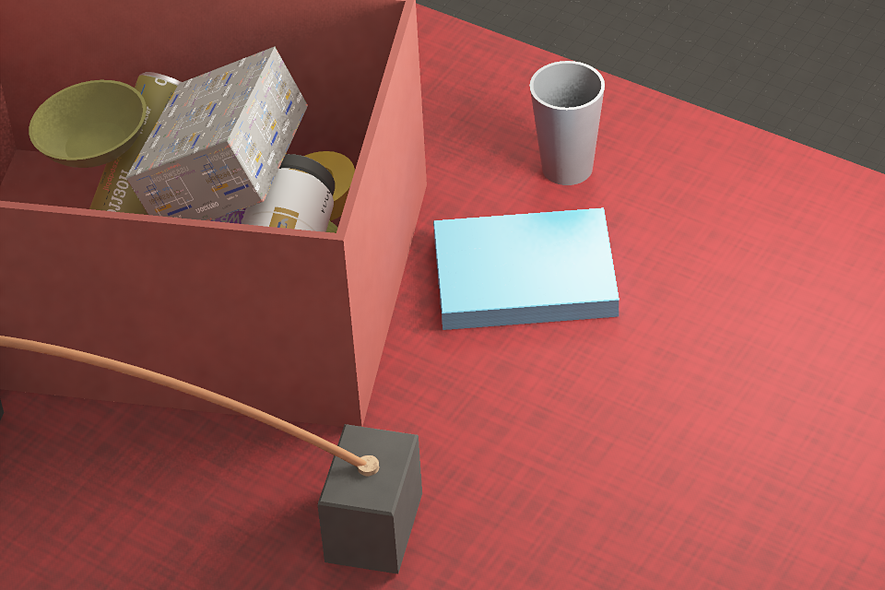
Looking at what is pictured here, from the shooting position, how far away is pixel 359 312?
73.45 inches

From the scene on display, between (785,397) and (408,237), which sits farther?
(408,237)

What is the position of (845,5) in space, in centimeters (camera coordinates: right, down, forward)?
(60.7, -43.7, 348.8)

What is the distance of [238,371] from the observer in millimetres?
1905

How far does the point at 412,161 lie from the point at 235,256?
288 millimetres

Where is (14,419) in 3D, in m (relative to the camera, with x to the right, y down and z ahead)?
(-0.362, 0.105, 1.956)

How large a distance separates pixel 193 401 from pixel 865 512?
22.10 inches

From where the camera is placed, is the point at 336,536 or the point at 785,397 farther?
the point at 785,397

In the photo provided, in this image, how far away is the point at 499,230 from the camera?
81.08 inches

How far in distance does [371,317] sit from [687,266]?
0.31 m

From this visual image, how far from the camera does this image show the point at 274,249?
5.884ft

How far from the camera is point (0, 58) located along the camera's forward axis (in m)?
2.11

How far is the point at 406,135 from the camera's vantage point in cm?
200.0

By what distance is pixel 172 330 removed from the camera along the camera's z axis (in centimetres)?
188.3

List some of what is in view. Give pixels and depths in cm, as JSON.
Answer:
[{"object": "box", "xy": [525, 268], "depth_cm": 202.5}, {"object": "cup", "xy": [567, 119], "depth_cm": 206.0}]

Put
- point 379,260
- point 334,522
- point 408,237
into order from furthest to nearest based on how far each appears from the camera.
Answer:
point 408,237, point 379,260, point 334,522

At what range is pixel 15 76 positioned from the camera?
6.950ft

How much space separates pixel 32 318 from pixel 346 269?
0.29 m
